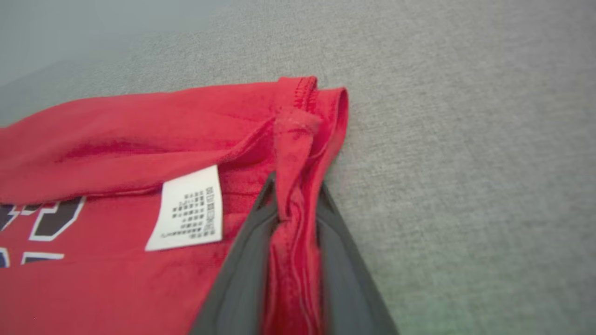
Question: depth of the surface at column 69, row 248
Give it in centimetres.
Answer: 9.9 centimetres

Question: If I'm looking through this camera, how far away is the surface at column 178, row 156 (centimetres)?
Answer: 10.5 centimetres

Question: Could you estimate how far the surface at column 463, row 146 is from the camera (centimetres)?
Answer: 9.4 centimetres

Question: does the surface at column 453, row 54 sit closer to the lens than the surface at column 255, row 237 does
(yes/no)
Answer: no

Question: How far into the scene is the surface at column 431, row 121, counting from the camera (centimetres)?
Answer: 10.2 centimetres

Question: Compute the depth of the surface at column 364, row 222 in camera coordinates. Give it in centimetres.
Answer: 8.7 centimetres

